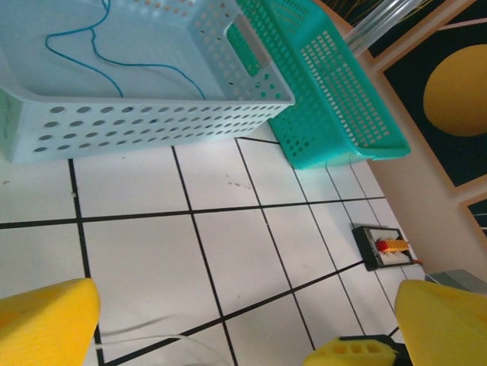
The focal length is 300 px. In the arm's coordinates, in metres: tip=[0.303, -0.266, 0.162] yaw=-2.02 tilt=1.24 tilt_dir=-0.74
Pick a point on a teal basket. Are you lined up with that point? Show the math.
Teal basket: at (338, 123)
Where the gripper would land if it went straight down: (89, 357)
Error right in the picture ≈ 0.176 m
Error up in the picture ≈ 0.248 m
Picture right, in the arm's axes = (cos(yaw), sin(yaw)) = (cos(-2.02), sin(-2.02)) = (-0.434, -0.901)
Picture up, in the arm's axes = (-sin(yaw), cos(yaw)) = (0.901, -0.434)
Move = error right · picture right + error up · picture up = 0.176 · (-0.434, -0.901) + 0.248 · (0.901, -0.434) = (0.147, -0.266) m
New position = tip + move = (0.303, -0.266) + (0.147, -0.266) = (0.450, -0.532) m
Length of the move = √(0.147² + (-0.266)²) = 0.304 m
Lined up (within 0.02 m)? 0.304 ≥ 0.02, so no
